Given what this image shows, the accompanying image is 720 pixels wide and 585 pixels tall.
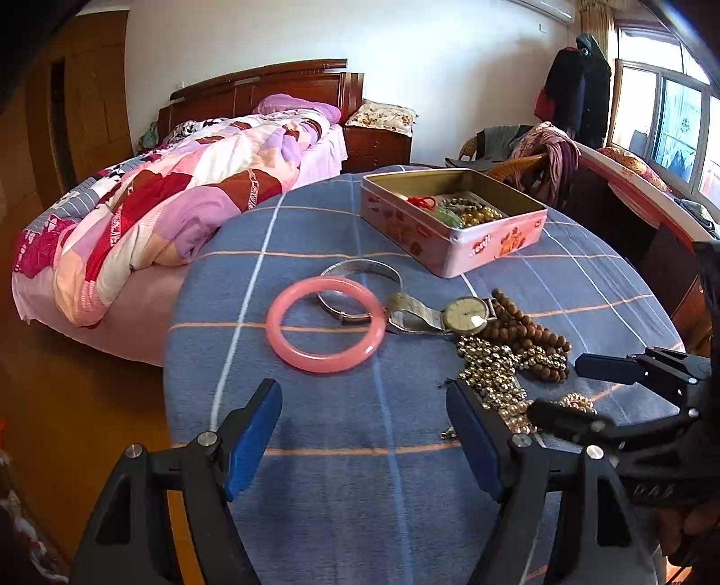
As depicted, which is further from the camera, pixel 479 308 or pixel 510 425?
pixel 479 308

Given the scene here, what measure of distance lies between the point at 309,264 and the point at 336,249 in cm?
3.5

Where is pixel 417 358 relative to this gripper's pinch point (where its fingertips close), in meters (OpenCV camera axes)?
(0.035, -0.004, 0.042)

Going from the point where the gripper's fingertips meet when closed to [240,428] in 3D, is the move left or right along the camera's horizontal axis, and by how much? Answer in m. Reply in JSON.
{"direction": "left", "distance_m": 0.040}

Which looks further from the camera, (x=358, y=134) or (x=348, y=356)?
(x=358, y=134)

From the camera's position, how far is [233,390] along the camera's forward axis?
0.140 metres

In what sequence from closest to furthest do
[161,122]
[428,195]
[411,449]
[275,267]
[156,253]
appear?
1. [411,449]
2. [275,267]
3. [428,195]
4. [156,253]
5. [161,122]

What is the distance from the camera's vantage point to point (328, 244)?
0.262 m

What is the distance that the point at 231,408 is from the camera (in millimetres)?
131

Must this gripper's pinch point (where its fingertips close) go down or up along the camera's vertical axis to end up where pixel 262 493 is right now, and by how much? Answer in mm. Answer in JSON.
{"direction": "down", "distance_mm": 50}

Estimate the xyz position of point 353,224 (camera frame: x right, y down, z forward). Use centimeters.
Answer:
(-1.1, -9.5, 29.6)

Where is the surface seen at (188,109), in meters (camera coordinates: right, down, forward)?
(-1.661, -1.917, 1.705)

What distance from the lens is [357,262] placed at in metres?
0.239

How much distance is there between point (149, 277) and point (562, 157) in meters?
1.517

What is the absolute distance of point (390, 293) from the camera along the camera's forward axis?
0.710 ft

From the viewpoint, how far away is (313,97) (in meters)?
1.734

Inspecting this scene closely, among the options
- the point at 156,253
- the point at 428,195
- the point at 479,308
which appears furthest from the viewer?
the point at 156,253

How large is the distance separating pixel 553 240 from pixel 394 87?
235.4 centimetres

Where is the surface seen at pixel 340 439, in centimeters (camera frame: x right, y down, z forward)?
(-1.1, 6.5, 12.9)

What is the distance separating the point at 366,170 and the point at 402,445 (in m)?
2.269

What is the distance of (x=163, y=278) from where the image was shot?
0.480m

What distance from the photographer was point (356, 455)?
0.123 meters

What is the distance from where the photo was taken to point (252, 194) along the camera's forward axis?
574 mm

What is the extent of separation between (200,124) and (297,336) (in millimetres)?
2367

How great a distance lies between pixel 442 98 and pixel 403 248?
2470 millimetres

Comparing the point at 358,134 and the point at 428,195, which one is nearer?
the point at 428,195

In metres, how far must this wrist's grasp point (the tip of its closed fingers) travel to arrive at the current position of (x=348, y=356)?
0.033
